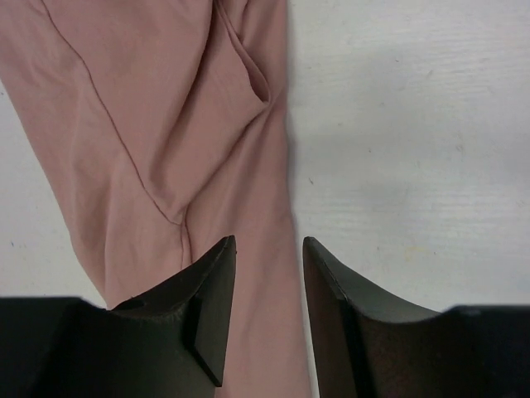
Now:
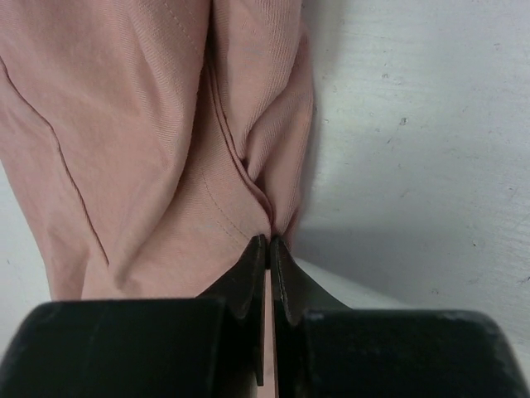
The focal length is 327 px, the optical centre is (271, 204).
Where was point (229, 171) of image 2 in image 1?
[235, 50]
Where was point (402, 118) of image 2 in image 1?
out of view
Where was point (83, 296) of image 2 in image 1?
[106, 227]
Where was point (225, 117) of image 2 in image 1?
[228, 13]
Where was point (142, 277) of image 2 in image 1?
[168, 172]
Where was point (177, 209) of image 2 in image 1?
[196, 97]
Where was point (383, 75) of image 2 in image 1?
out of view
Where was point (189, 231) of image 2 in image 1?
[206, 115]
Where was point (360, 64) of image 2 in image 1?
out of view
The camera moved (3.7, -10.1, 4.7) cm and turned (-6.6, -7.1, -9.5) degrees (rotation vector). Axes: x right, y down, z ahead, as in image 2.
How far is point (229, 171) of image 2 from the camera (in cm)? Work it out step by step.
In image 1: (235, 50)
Lens distortion: small
Without the rotation = (235, 50) rotated by (6.6, 7.1, 9.5) degrees = (305, 1)
Parallax in y = 1 - 171 = -170 px
Pixels from centre = 1 - 204 = -203 px
Depth = (focal length * move down - pixels from centre * move ahead) / parallax = (327 * (-10.1) - (-203) * 4.7) / (-170) = (-3302.7 - (-954.1)) / (-170) = -2348.6 / (-170) = 13.8 cm
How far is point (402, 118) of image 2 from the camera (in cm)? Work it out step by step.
In image 1: out of view, so can't triangulate
Depth by eye ~ 10.7 cm
